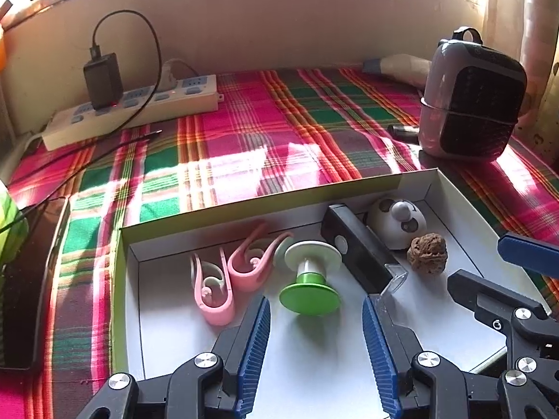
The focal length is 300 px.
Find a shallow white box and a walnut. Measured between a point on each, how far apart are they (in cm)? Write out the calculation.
Shallow white box: at (316, 363), depth ≈ 15.2 cm
Walnut: at (427, 252), depth ≈ 18.0 cm
Offset in the image plane ≈ 9.2 cm
Depth offset = 18.0 − 15.2 = 2.8 cm
Distance = √(offset in the image plane² + depth offset²) = √(9.2² + 2.8²) = 9.6 cm
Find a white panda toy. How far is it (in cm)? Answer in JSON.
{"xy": [396, 220], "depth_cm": 20.5}
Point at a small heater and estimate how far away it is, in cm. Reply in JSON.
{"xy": [473, 107], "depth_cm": 24.7}
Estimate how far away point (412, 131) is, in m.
0.320
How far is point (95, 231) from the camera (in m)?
0.194
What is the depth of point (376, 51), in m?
0.476
